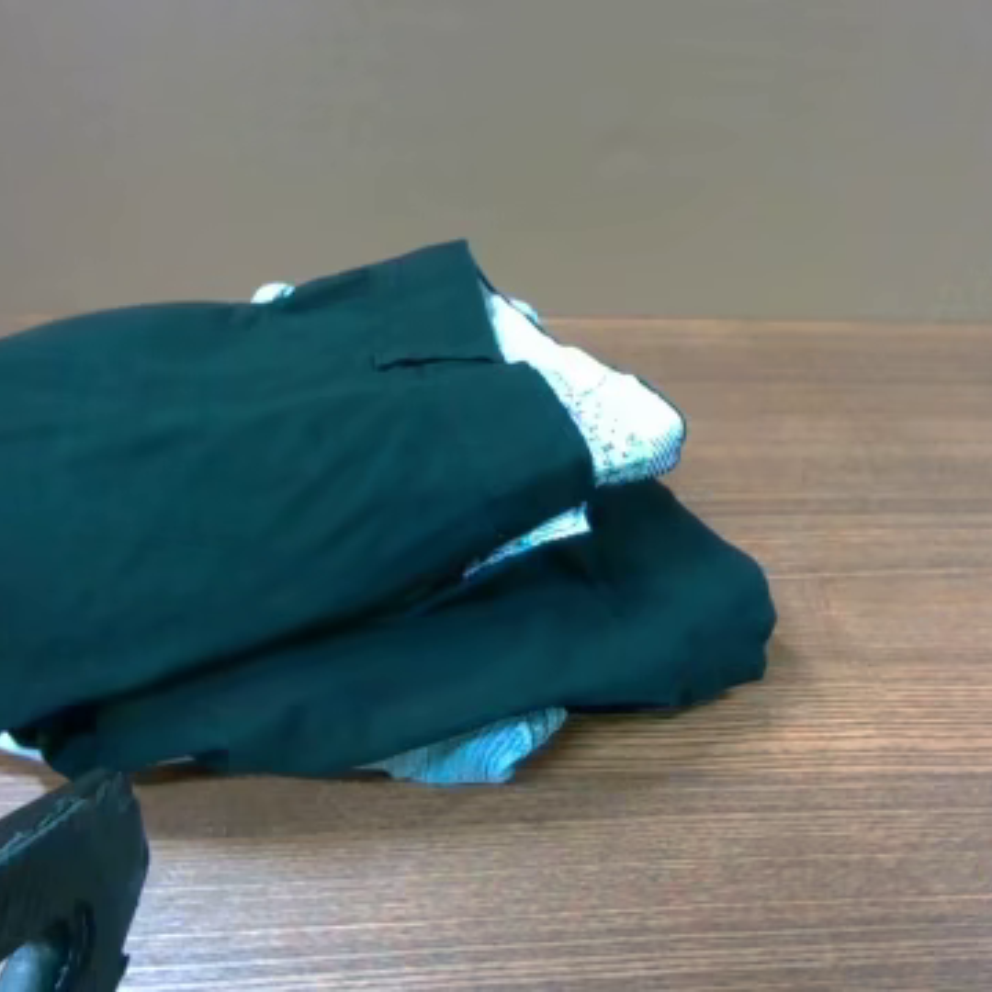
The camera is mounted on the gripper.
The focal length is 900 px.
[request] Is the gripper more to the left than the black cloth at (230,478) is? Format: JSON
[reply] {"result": false}
